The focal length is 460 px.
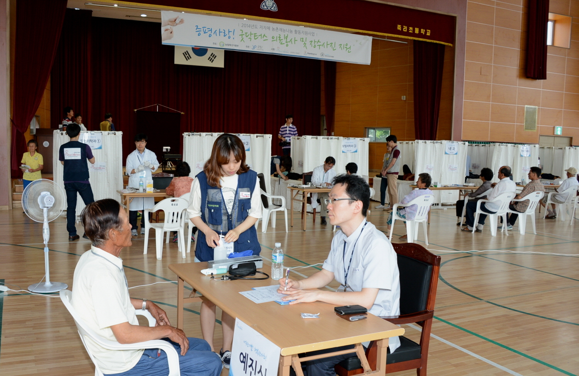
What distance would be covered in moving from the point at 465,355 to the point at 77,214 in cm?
750

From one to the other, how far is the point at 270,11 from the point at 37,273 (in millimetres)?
6933

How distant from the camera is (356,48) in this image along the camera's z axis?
1040 centimetres

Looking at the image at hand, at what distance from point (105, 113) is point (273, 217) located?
9610 mm

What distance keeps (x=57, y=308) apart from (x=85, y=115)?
11656 millimetres

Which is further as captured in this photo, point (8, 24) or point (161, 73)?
point (161, 73)

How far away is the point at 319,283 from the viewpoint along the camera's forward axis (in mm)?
2418

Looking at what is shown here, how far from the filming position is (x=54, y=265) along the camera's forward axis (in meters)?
5.19

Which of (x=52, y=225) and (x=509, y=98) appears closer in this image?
(x=52, y=225)

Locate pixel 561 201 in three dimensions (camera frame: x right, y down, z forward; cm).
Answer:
(577, 29, 980)

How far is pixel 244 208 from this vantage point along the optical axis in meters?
3.02

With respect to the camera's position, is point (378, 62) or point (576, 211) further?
point (378, 62)

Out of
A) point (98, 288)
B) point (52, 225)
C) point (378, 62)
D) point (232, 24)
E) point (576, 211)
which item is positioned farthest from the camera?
point (378, 62)

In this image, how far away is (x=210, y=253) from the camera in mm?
3002

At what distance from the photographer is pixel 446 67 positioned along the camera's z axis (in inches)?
507

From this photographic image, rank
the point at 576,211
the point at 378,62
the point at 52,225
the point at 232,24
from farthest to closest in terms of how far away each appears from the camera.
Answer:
the point at 378,62, the point at 576,211, the point at 232,24, the point at 52,225

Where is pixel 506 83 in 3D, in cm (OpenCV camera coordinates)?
(637, -307, 1359)

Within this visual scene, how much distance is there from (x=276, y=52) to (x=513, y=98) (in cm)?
809

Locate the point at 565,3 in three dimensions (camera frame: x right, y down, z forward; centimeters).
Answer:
(871, -584, 1461)

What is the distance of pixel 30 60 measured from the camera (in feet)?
29.5

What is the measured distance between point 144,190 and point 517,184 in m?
9.35

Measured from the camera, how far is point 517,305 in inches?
171

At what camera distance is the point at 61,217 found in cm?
854
